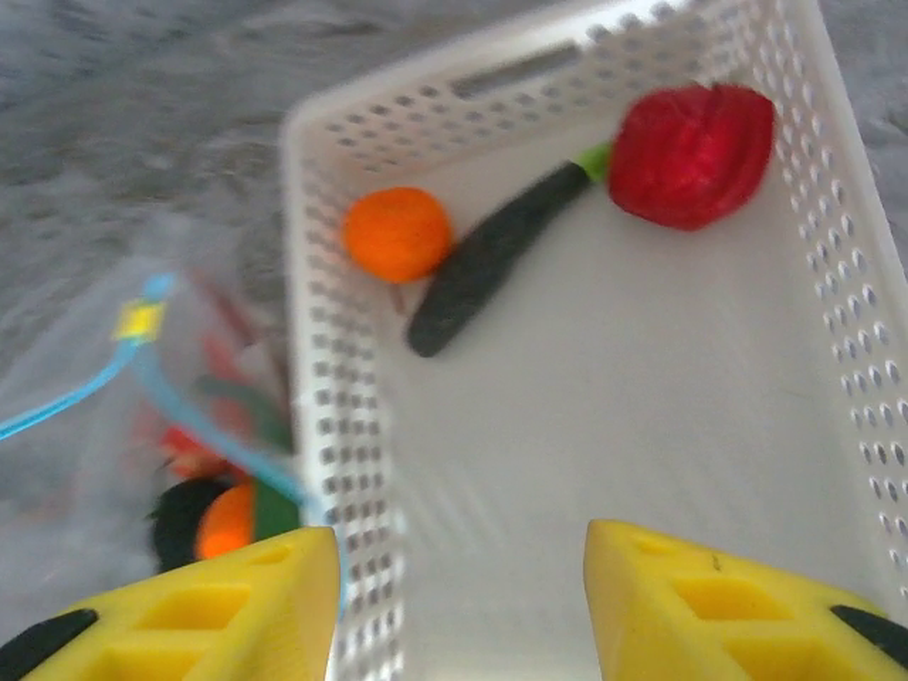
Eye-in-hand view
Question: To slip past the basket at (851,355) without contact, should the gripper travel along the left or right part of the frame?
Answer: Left

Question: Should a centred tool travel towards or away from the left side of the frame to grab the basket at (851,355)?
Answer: Away from

